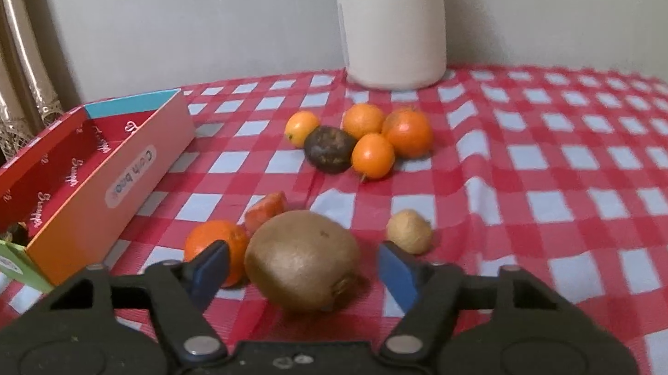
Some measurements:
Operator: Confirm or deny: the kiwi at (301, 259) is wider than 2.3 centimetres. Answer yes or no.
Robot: Yes
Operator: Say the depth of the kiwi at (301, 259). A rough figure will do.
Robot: 15 centimetres
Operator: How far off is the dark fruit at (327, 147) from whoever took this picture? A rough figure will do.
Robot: 26 centimetres
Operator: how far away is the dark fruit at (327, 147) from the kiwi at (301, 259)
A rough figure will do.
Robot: 12 centimetres
